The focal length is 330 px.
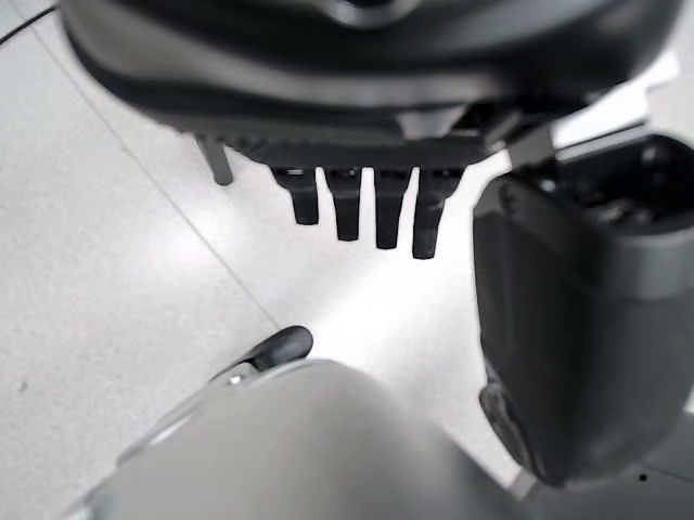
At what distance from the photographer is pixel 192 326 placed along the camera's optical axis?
0.522 m

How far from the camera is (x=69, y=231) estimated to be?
50.6cm

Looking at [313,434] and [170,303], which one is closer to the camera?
[313,434]

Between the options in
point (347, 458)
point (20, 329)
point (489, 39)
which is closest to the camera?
point (489, 39)

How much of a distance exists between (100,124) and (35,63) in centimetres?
15.0

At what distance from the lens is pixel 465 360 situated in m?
0.610

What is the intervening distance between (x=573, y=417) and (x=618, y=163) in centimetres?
5.0

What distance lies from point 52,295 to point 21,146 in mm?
241

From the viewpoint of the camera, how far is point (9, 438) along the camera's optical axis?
452 mm

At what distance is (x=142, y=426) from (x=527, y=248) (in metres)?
0.604

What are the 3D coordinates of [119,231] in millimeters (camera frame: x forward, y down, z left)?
(521, -61, 381)

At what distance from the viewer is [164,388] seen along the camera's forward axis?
503 millimetres

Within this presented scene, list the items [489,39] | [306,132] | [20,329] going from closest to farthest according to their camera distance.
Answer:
1. [489,39]
2. [306,132]
3. [20,329]

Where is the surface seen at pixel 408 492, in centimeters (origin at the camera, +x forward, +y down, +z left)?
(12.4, 8.4, -1.7)

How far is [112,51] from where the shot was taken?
0.050m

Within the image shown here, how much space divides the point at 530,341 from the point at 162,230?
1.948 ft

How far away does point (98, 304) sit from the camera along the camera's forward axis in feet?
1.641

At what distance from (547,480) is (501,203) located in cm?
6.4

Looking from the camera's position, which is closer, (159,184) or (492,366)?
(492,366)

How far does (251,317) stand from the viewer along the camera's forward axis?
1.778 feet

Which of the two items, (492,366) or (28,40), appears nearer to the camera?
(492,366)

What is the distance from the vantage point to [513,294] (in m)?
0.069

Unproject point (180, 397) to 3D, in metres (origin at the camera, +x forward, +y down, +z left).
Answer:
(0.505, 0.194, 0.277)
